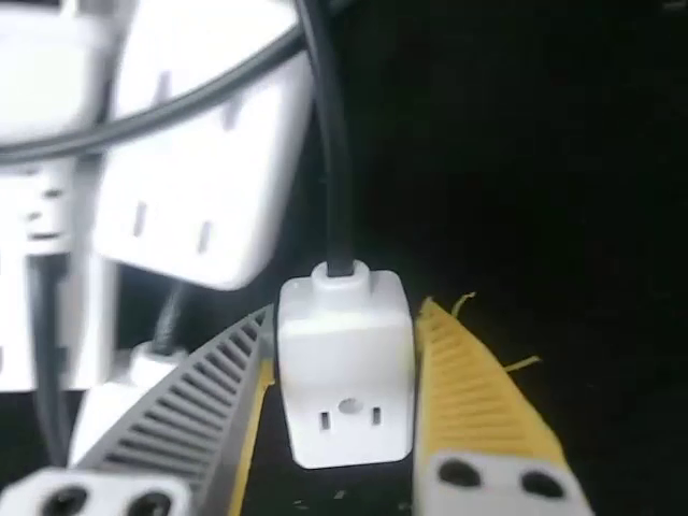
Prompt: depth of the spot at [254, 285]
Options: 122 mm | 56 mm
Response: 122 mm

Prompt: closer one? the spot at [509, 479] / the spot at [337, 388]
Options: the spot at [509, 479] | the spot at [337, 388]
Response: the spot at [509, 479]

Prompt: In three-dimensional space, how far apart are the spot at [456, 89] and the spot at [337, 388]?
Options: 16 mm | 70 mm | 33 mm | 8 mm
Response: 70 mm

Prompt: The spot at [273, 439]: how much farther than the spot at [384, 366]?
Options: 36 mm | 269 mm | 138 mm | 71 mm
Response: 36 mm

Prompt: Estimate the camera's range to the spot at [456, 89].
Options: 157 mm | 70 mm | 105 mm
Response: 105 mm

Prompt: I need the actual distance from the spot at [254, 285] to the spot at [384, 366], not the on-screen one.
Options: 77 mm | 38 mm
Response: 38 mm

